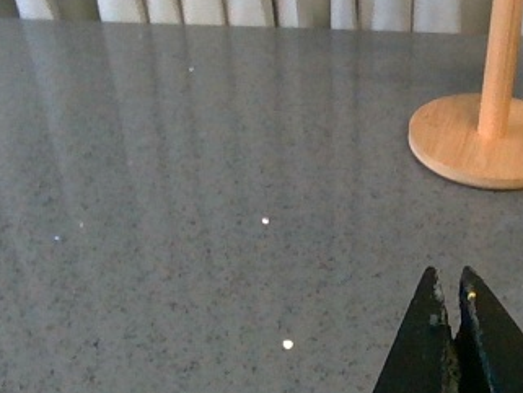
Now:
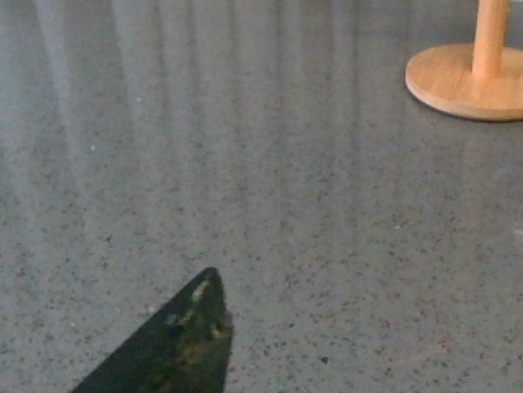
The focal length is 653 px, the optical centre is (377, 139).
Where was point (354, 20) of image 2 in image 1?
[354, 60]
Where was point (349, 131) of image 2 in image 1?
[349, 202]
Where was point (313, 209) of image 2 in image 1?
[311, 303]
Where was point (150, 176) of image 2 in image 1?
[141, 262]
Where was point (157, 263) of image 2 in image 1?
[146, 375]
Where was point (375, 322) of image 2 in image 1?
out of view
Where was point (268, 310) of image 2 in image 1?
out of view
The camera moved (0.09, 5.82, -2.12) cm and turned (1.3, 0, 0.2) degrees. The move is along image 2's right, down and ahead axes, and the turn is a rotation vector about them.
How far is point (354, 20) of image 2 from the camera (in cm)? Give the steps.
Same point in image 1: (354, 60)
Lens distortion: small
Without the rotation = (354, 60) rotated by (-1.3, 0, -0.2) degrees = (354, 75)
Shift in y = 75 - 20 = 55 px
Pixels from centre = 75 - 139 = -64 px
Depth = (focal length × move down - pixels from centre × move ahead) / shift = (653 × 5.82 - (-64) × (-2.12)) / 55 = (3800.46 - 135.68) / 55 = 3664.78 / 55 = 66.6 cm
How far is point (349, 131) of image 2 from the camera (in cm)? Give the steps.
Same point in image 1: (349, 202)
Lens distortion: small
Without the rotation = (349, 202) rotated by (-1.3, 0, -0.2) degrees = (349, 217)
Shift in y = 217 - 131 = 86 px
Pixels from centre = 217 - 139 = 78 px
Depth = (focal length × move down - pixels from centre × move ahead) / shift = (653 × 5.82 - 78 × (-2.12)) / 86 = (3800.46 - (-165.36)) / 86 = 3965.82 / 86 = 46.1 cm
